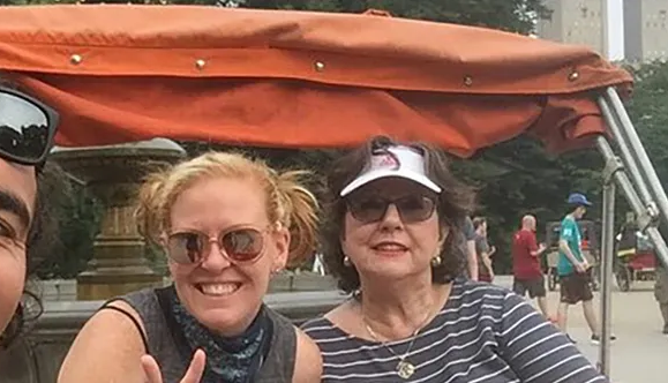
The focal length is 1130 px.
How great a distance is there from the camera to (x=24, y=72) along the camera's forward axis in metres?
2.92

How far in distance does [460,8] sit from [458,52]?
31041 mm

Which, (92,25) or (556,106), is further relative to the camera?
(556,106)

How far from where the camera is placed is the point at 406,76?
3.37 m

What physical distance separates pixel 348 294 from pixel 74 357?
47.1 inches

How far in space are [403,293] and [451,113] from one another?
67 centimetres

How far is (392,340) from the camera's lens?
307 centimetres

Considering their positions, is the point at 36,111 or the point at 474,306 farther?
the point at 474,306

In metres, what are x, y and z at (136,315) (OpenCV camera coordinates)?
(-0.46, 0.29, 2.60)

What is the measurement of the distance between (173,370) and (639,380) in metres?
8.98

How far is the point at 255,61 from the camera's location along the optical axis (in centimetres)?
317

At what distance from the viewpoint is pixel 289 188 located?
9.54ft

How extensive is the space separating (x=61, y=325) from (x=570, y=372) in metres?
5.01

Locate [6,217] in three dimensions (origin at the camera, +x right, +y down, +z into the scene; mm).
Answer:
(-497, 39, 1678)

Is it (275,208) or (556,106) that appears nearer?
(275,208)

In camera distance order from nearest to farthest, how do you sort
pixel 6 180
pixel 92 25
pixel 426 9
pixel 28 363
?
pixel 6 180 < pixel 92 25 < pixel 28 363 < pixel 426 9

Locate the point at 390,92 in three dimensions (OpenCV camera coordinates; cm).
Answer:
(17, -29, 338)

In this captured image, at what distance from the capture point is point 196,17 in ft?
10.3

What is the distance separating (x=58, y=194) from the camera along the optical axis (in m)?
2.33

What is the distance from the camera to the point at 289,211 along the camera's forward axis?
9.31ft

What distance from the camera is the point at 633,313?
19.3 meters

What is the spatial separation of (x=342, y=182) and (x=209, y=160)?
0.57 m

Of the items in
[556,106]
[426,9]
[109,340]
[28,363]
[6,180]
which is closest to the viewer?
[6,180]
